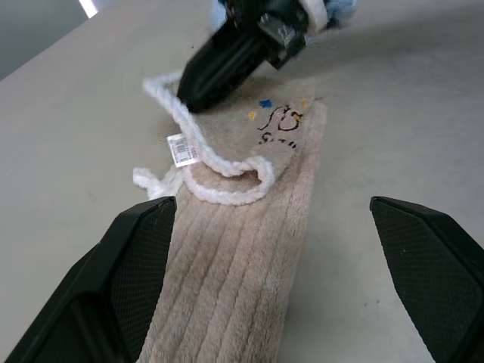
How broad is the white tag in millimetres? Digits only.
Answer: 16
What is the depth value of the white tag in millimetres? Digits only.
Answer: 225
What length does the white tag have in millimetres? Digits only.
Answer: 25
